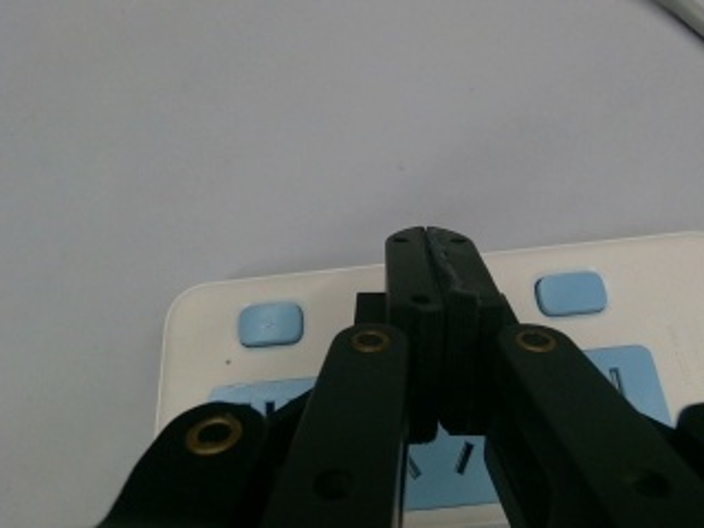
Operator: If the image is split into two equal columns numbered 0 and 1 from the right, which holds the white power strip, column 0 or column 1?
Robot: Column 0.
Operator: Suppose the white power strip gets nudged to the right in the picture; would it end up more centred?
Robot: No.
